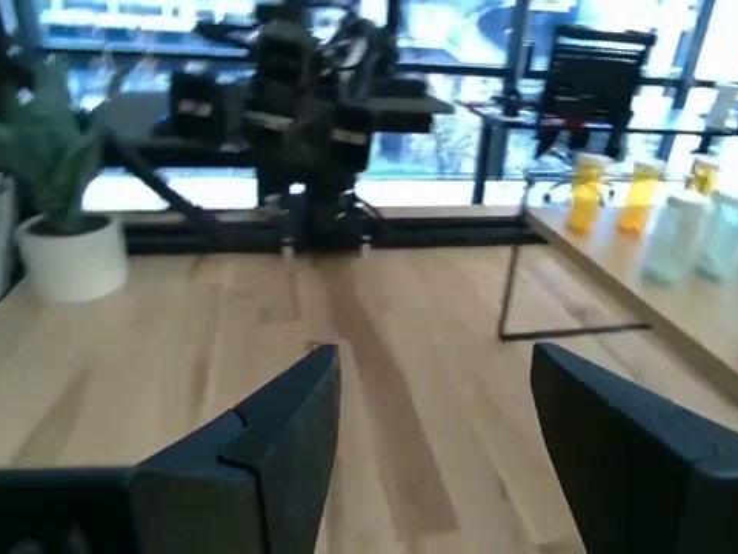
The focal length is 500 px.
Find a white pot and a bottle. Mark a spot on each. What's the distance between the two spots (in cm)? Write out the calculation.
White pot: pixel (74, 263), depth ≈ 52.6 cm
Bottle: pixel (649, 170), depth ≈ 40.5 cm
Difference across the image ≈ 55.5 cm
Depth difference = 52.6 - 40.5 = 12.1 cm
Total distance = √(difference across the image² + depth difference²) = √(55.5² + 12.1²) = 56.8 cm
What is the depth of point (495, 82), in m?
3.661
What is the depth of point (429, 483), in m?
0.360
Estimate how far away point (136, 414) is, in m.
0.399
